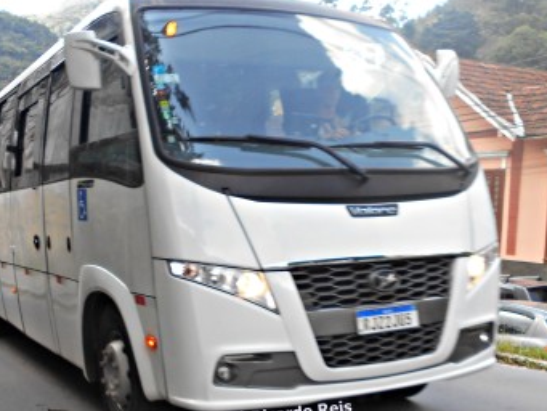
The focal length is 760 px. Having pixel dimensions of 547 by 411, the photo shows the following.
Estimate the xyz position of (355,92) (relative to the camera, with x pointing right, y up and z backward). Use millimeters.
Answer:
(507, 702, -4889)

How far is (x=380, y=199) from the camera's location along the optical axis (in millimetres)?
4394

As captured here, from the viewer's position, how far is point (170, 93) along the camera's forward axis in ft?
14.6

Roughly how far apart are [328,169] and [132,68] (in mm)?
1323

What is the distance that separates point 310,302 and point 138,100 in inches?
61.2

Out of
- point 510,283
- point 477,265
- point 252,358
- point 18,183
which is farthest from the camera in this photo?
point 510,283

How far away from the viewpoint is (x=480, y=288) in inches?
187

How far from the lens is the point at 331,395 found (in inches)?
162

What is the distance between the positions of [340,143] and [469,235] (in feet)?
3.18

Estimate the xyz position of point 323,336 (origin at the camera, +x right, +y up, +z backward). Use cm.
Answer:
(27, -71, -413)

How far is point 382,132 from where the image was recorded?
479cm

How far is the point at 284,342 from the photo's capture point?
4030 millimetres

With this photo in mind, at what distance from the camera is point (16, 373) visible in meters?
7.63

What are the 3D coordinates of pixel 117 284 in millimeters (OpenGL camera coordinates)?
(-980, -499, -4733)

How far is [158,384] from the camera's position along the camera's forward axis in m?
4.36

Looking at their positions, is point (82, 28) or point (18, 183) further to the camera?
point (18, 183)

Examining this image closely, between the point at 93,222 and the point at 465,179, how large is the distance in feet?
8.09

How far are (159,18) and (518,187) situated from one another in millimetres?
16868

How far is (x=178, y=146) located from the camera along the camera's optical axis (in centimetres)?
426

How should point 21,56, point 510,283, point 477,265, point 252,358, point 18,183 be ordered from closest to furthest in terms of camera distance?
point 252,358 < point 477,265 < point 18,183 < point 510,283 < point 21,56

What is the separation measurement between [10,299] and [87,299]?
294cm

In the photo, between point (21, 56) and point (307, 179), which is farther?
point (21, 56)

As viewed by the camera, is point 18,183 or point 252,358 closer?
point 252,358
